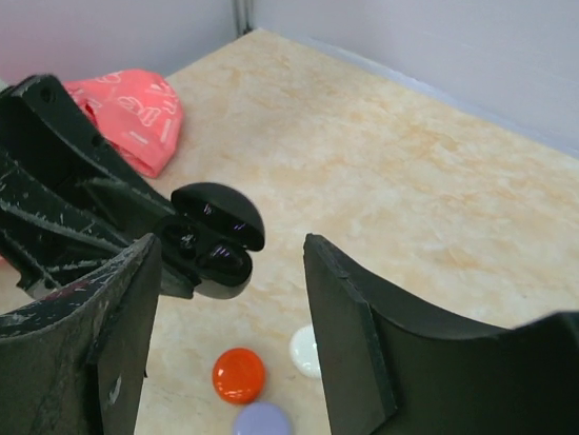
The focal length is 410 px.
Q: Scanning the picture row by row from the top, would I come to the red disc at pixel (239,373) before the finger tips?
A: No.
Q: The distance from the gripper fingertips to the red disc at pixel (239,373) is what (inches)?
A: The gap is 10.5 in.
